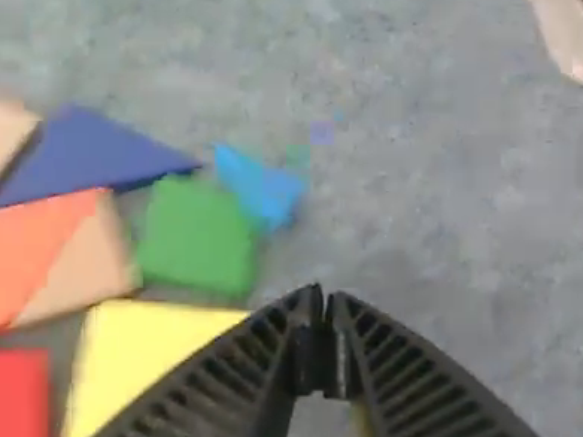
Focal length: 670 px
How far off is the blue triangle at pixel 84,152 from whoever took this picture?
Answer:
22.0 cm.
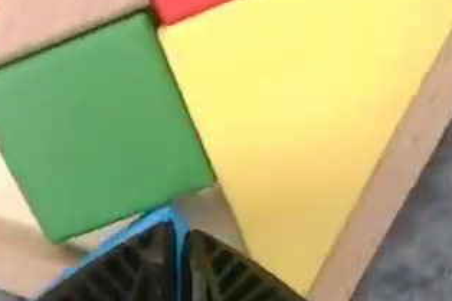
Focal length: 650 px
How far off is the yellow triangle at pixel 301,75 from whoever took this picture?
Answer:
11.9 cm.
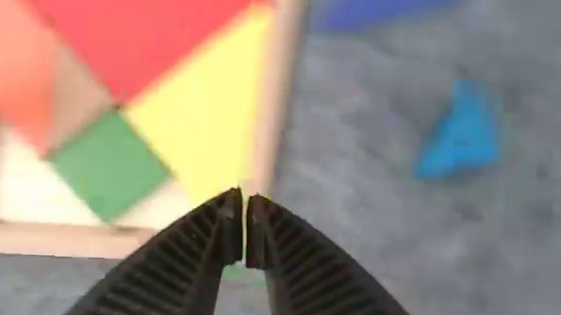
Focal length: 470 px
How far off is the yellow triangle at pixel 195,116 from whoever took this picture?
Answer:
18.1 cm.
